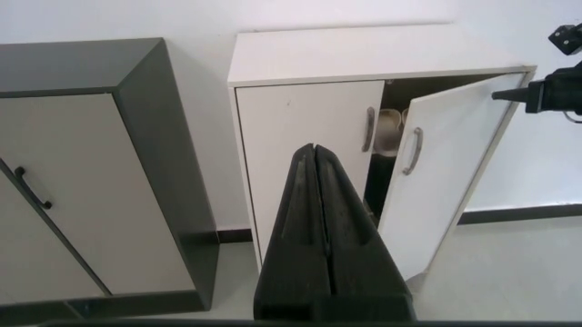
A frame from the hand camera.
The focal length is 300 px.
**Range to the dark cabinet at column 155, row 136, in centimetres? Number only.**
68.4

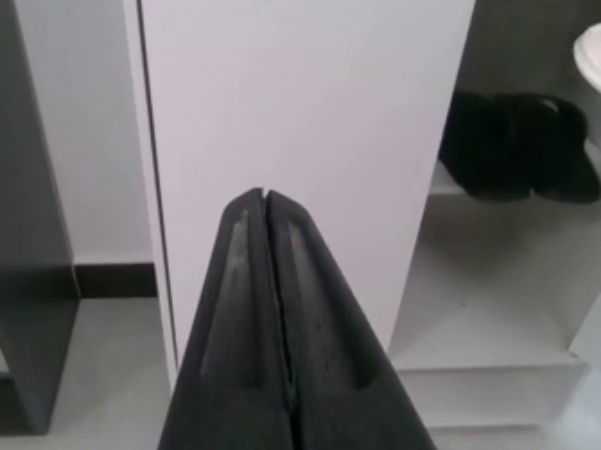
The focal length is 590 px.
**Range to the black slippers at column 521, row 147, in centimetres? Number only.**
74.4

